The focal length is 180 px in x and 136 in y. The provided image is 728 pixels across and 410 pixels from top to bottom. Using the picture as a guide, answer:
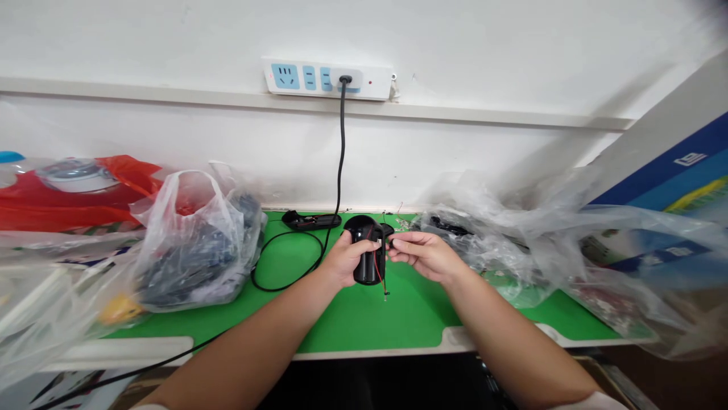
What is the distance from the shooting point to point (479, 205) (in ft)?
1.264

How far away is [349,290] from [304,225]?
0.724 ft

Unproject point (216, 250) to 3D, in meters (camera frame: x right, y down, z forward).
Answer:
(-0.240, 0.094, 0.283)

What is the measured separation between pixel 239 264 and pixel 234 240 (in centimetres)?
5.6

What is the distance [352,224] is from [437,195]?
1.004 ft

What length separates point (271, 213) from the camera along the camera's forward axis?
1.663 ft

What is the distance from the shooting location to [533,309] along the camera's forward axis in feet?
1.029

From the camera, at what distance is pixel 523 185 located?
47.7cm

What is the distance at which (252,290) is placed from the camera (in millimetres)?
328

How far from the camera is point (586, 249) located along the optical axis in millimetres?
421

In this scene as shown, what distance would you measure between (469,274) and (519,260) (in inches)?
5.31

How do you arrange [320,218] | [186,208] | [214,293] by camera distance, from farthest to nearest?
[320,218]
[186,208]
[214,293]

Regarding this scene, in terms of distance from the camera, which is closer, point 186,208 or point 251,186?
point 186,208

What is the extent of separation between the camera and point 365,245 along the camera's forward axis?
0.270m

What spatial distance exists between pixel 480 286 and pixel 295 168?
462 mm

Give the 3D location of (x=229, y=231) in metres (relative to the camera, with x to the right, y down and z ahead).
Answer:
(-0.239, 0.060, 0.310)

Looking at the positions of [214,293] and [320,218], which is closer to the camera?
[214,293]

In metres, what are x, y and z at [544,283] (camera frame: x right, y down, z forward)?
(0.327, 0.193, 0.332)

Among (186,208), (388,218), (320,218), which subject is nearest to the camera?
(186,208)

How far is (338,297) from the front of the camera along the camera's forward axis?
0.329 meters

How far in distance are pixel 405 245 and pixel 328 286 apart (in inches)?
5.48

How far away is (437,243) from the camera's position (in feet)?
0.943
